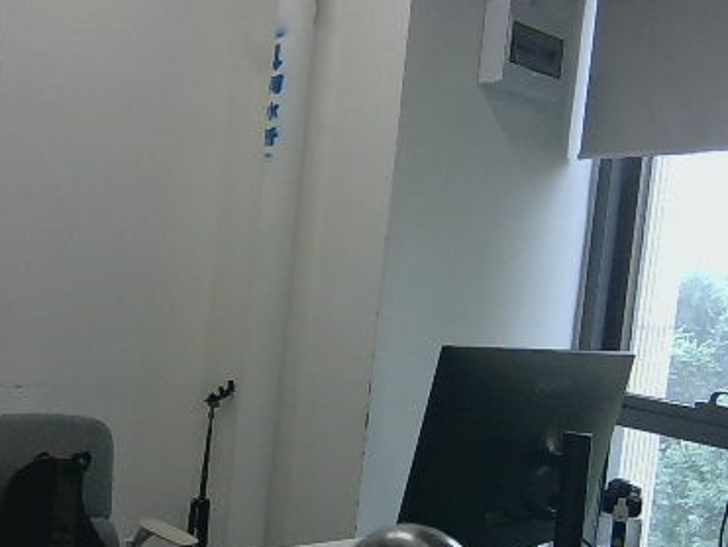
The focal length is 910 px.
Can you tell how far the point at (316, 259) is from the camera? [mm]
2741 mm
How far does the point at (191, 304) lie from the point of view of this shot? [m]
2.984 m
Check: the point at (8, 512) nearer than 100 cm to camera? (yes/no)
No
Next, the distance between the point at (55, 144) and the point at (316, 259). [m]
0.824 m
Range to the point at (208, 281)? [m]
3.024 m
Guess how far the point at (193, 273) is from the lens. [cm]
298.3 cm
